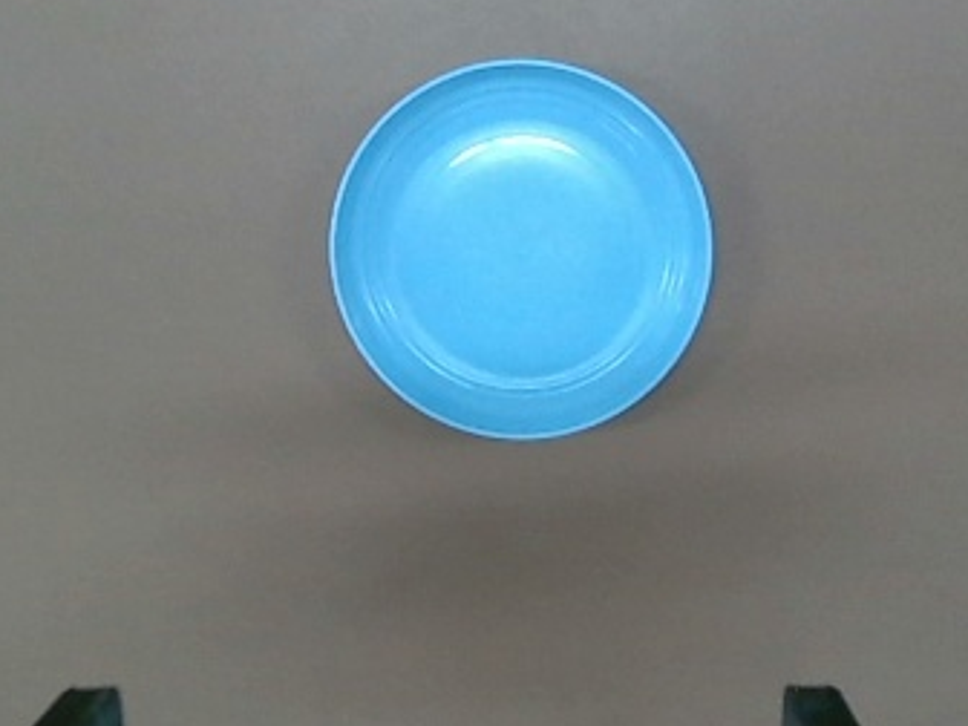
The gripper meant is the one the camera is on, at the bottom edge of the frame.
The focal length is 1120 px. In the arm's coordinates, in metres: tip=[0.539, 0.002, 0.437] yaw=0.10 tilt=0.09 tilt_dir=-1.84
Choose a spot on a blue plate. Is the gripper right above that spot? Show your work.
Blue plate: pixel (522, 220)
Going straight down, the gripper lands at: (536, 263)
Gap right in the picture ≈ -0.007 m
Gap up in the picture ≈ 0.023 m
Picture right, in the arm's axes = (cos(yaw), sin(yaw)) = (cos(0.10), sin(0.10)) = (0.995, 0.100)
Picture up, in the arm's axes = (-sin(yaw), cos(yaw)) = (-0.100, 0.995)
Move = gap right * picture right + gap up * picture up = -0.007 * (0.995, 0.100) + 0.023 * (-0.100, 0.995) = (-0.009, 0.022) m
New position = tip + move = (0.539, 0.002) + (-0.009, 0.022) = (0.530, 0.024) m
Length of the move = sqrt((-0.009)^2 + 0.022^2) = 0.024 m
Lined up (within 0.02 m)? 0.024 >= 0.02, so no
